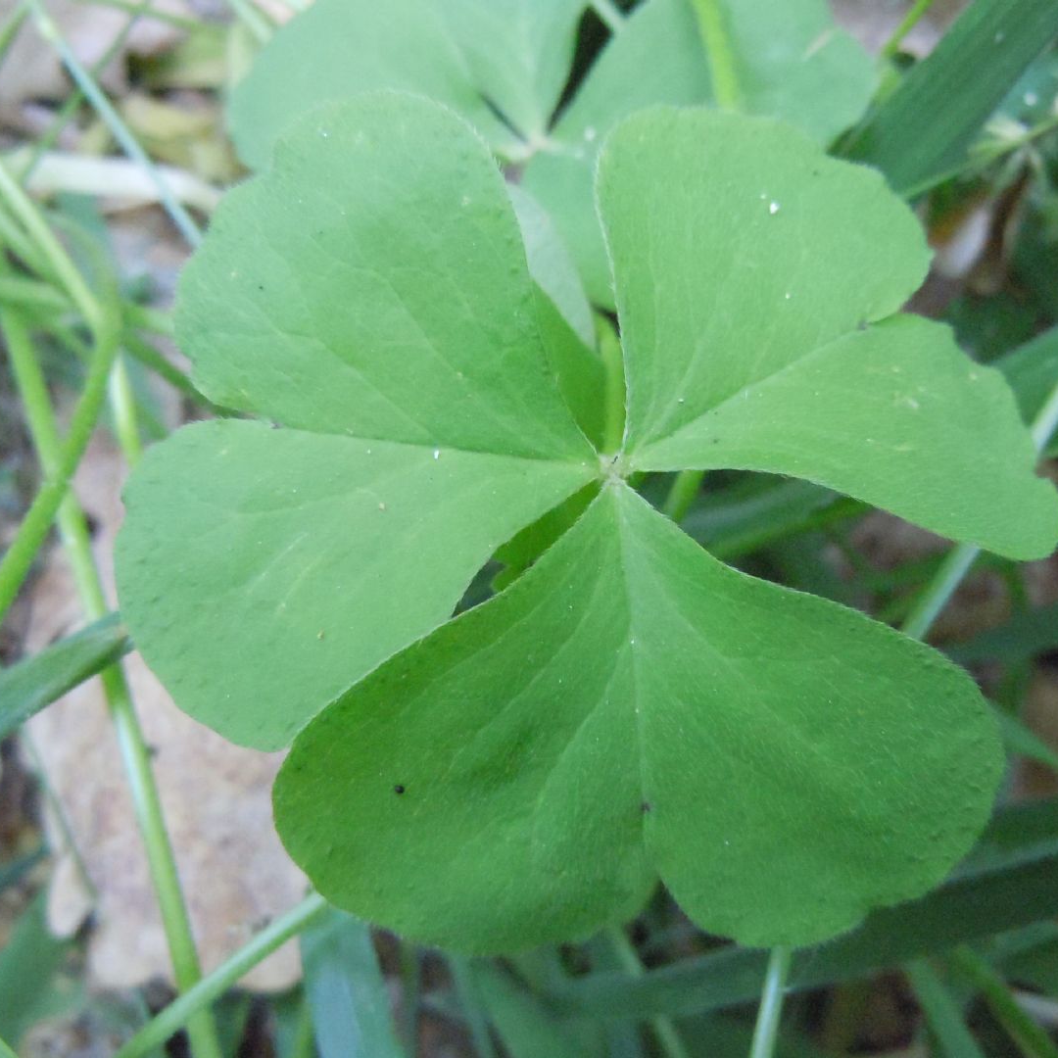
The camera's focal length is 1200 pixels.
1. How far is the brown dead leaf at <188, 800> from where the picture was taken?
75 mm.
